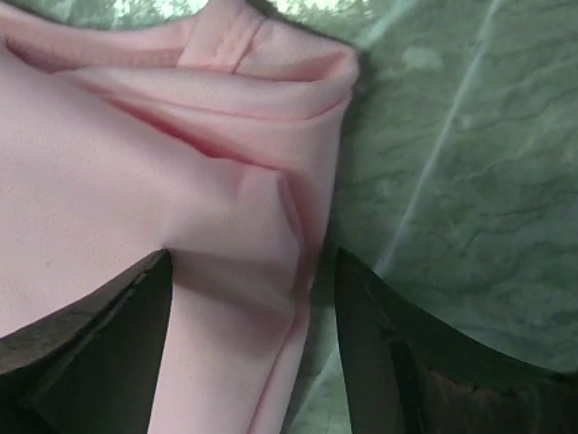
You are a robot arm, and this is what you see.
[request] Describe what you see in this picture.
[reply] A folded piece of pink cloth lies on a dark greenish-grey surface with pale streaks, with two dark gripper fingers reaching in from the bottom.
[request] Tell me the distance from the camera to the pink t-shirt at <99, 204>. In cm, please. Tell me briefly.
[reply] The camera is 14.7 cm from the pink t-shirt at <99, 204>.
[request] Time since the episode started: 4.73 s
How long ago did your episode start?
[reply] Your episode started 4.73 s ago.
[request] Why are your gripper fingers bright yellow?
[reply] They aren't yellow; they're dark, nearly black.
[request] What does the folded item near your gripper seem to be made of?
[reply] It seems to be made of soft, smooth fabric.
